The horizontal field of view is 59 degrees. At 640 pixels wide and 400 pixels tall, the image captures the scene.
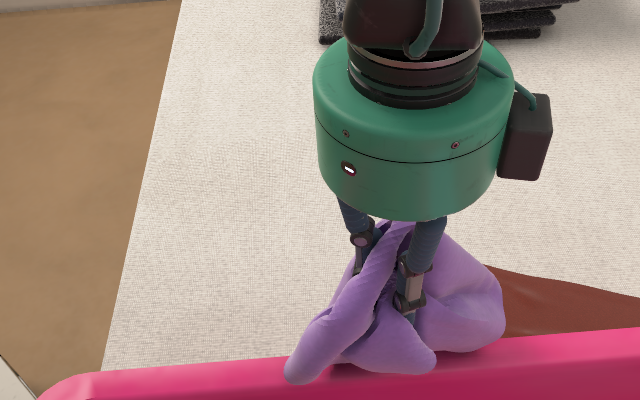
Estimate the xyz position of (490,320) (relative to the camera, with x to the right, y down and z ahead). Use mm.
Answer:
(142, 100, 473)

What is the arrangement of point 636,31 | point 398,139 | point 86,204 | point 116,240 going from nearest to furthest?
point 398,139 → point 636,31 → point 116,240 → point 86,204

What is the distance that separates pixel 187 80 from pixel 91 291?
882 mm

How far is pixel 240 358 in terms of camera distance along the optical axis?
765 mm

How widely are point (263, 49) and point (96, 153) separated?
1211 mm

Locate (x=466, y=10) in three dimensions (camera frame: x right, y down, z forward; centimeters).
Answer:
(5.8, -7.5, 22.5)

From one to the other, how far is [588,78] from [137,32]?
2343mm

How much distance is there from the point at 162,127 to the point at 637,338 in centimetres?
89.2

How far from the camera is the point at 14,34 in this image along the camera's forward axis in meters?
2.93

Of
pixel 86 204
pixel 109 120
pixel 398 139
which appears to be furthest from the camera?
pixel 109 120

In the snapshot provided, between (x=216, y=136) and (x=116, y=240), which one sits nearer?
(x=216, y=136)

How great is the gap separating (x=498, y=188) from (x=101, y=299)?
1.30 metres

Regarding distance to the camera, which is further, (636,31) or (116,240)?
(116,240)

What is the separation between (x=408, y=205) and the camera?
0.28 meters

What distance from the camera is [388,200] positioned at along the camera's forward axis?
0.927 ft

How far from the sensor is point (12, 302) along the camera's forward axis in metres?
1.76

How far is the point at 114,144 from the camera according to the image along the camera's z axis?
7.463 feet

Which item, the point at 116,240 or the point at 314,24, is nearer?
the point at 314,24

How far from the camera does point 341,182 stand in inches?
11.56

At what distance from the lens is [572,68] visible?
1194 millimetres

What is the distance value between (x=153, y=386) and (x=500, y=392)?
12.58 inches

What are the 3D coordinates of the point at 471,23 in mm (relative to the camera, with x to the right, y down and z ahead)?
(61, -71, 229)

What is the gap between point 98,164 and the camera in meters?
2.19
